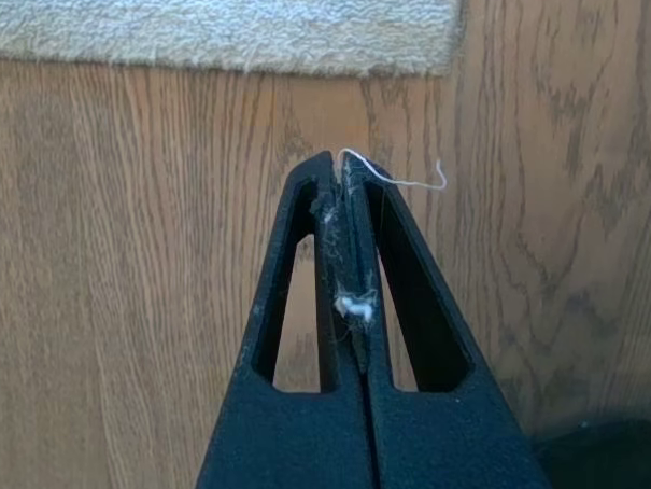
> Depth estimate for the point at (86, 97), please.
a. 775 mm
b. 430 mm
b. 430 mm
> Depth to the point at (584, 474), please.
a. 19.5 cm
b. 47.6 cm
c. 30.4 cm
b. 47.6 cm
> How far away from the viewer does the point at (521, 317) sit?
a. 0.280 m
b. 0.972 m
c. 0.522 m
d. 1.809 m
c. 0.522 m
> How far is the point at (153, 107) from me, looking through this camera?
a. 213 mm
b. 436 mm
b. 436 mm
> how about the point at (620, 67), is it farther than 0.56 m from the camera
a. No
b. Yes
a. No
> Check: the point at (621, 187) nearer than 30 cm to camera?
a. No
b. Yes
a. No
